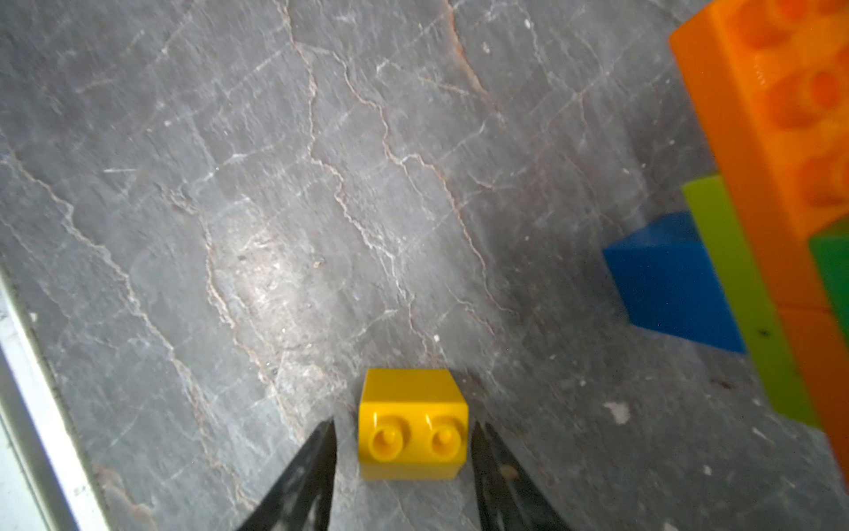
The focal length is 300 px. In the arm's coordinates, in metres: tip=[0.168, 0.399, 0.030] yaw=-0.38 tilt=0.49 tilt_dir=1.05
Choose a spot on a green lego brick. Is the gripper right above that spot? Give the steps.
Green lego brick: at (753, 308)
Going straight down, the gripper lands at: (410, 436)
Error right in the picture ≈ 0.080 m
Error up in the picture ≈ 0.042 m
Picture right, in the arm's axes = (cos(yaw), sin(yaw)) = (cos(-0.38), sin(-0.38)) = (0.929, -0.371)
Picture up, in the arm's axes = (-sin(yaw), cos(yaw)) = (0.371, 0.929)
Move = error right × picture right + error up × picture up = 0.080 × (0.929, -0.371) + 0.042 × (0.371, 0.929) = (0.090, 0.009) m
Target = tip + move = (0.168, 0.399) + (0.090, 0.009) = (0.258, 0.408) m
Length of the move = √(0.090² + 0.009²) = 0.090 m
Lined up (within 0.02 m)? 0.090 ≥ 0.02, so no
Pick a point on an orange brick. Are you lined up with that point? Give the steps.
Orange brick: at (762, 54)
Going straight down, the gripper lands at: (410, 436)
Error right in the picture ≈ 0.064 m
Error up in the picture ≈ 0.089 m
Picture right, in the arm's axes = (cos(yaw), sin(yaw)) = (cos(-0.38), sin(-0.38)) = (0.929, -0.371)
Picture up, in the arm's axes = (-sin(yaw), cos(yaw)) = (0.371, 0.929)
Move = error right × picture right + error up × picture up = 0.064 × (0.929, -0.371) + 0.089 × (0.371, 0.929) = (0.092, 0.059) m
Target = tip + move = (0.168, 0.399) + (0.092, 0.059) = (0.260, 0.458) m
Length of the move = √(0.092² + 0.059²) = 0.109 m
Lined up (within 0.02 m)? 0.109 ≥ 0.02, so no
